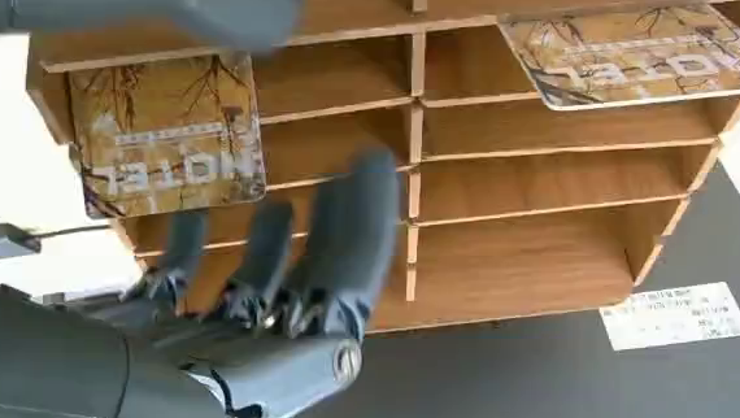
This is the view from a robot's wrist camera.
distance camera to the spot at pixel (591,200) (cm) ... 20.7
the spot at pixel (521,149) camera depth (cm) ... 18.8
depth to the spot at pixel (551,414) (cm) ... 28.6
